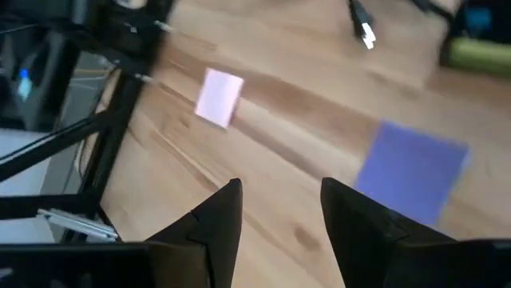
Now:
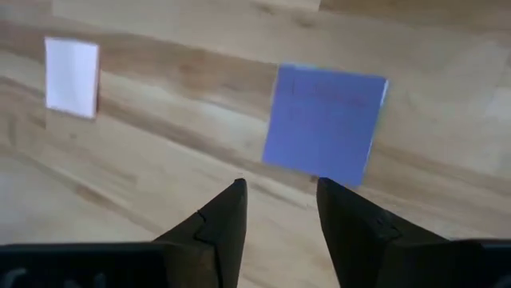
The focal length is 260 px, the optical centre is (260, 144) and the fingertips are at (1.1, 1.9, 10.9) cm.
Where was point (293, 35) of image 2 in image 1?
[396, 101]
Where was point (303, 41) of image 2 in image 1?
[404, 107]
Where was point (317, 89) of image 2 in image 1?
[409, 144]
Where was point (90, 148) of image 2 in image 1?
[216, 148]
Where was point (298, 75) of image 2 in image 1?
[395, 131]
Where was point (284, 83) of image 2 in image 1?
[382, 134]
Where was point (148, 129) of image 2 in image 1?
[263, 144]
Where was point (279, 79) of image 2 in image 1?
[378, 130]
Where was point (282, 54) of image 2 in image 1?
[385, 113]
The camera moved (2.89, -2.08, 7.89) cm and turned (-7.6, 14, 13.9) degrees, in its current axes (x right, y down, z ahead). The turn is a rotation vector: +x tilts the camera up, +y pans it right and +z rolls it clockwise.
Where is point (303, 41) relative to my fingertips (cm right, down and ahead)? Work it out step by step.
In image 1: (404, 107)
Lens distortion: small, but the point shifts too little to triangulate reliably
Depth ~ 19.4 cm
Right of the camera = (x - centre x) * depth / focal length = (303 - 260) * 19.4 / 260 = 3.2 cm
Down from the camera = (y - centre y) * depth / focal length = (41 - 144) * 19.4 / 260 = -7.7 cm
From the fingertips = (right, down, depth) - fingertips = (3.2, -7.7, 19.4) - (1.1, 1.9, 10.9) = (2.1, -9.6, 8.5) cm
Is that point where the fingertips would close? no
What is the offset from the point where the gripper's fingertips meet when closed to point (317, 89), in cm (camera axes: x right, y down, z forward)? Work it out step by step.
In image 1: (409, 144)
Lens distortion: small, but the point shifts too little to triangulate reliably
Depth ~ 19.1 cm
Right of the camera = (x - centre x) * depth / focal length = (317 - 260) * 19.1 / 260 = 4.2 cm
Down from the camera = (y - centre y) * depth / focal length = (89 - 144) * 19.1 / 260 = -4.0 cm
From the fingertips = (right, down, depth) - fingertips = (4.2, -4.0, 19.1) - (1.1, 1.9, 10.9) = (3.1, -5.9, 8.2) cm
Is that point where the fingertips would close? no
